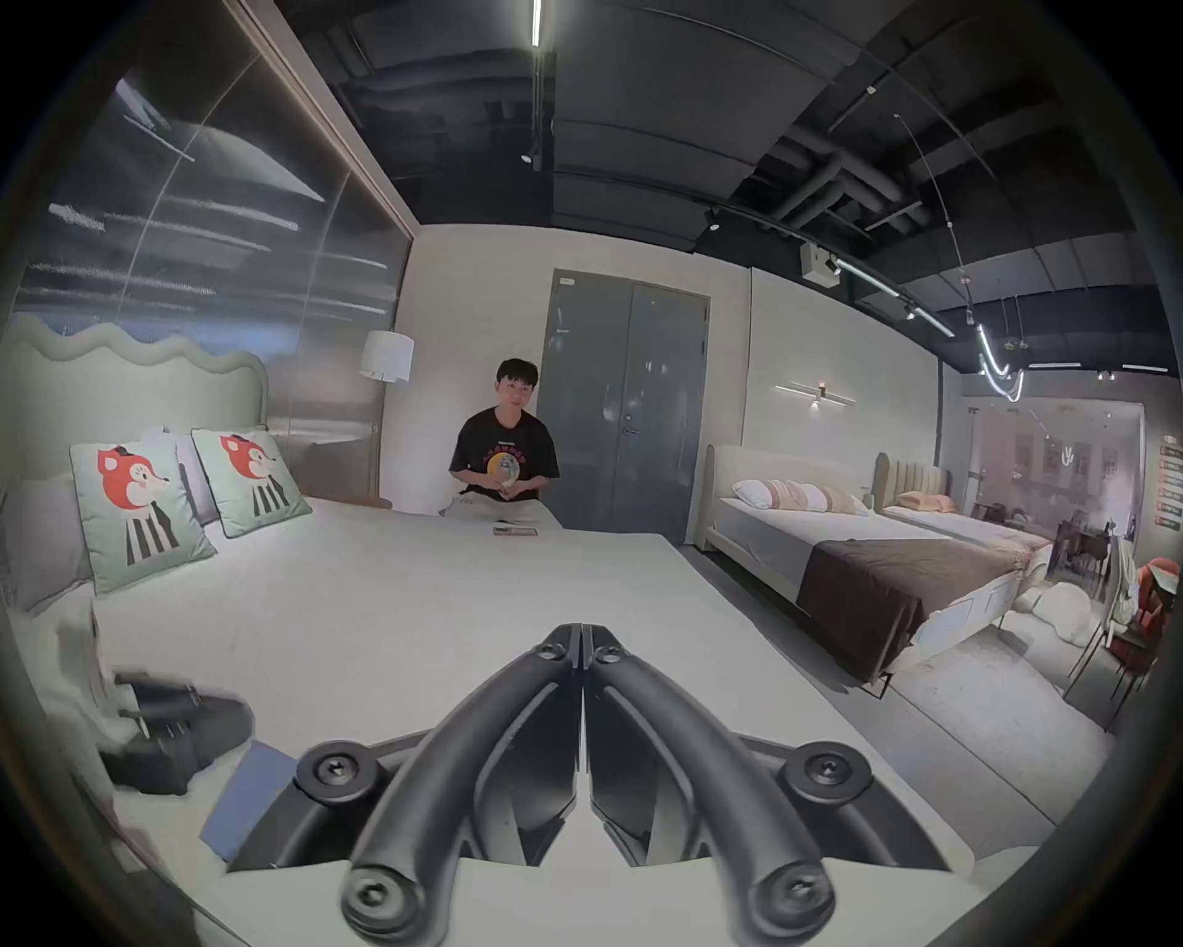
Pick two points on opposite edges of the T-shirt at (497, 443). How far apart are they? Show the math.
Real size ≈ 49.8 cm
Edges: (459, 434), (556, 458)
Size in the image = √((556 - 459)² + (458 - 434)²) = 100 px
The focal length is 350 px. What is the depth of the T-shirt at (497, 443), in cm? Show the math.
Distance = focal length · real size / size in the image = 350 · 49.8 / 100 = 174.3 cm
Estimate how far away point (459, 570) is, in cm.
86.0
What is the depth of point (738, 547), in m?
2.389
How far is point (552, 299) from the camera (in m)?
2.747
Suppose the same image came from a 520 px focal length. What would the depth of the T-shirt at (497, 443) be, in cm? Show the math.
Distance = focal length · real size / size in the image = 520 · 49.8 / 100 = 259.0 cm
